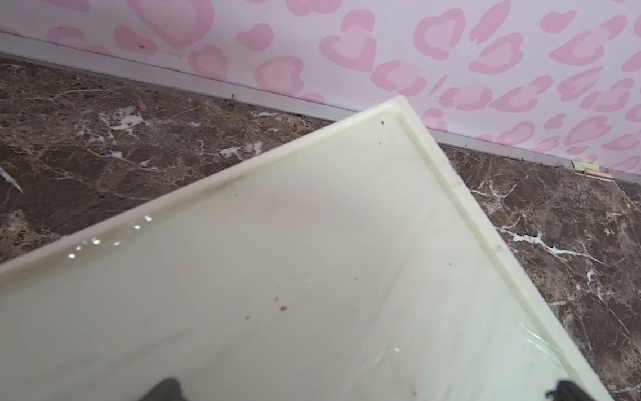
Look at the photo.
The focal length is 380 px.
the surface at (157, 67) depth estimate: 40 cm.
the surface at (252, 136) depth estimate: 40 cm.
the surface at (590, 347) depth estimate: 46 cm.
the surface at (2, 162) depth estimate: 32 cm.
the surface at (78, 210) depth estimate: 33 cm.
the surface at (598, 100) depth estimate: 50 cm.
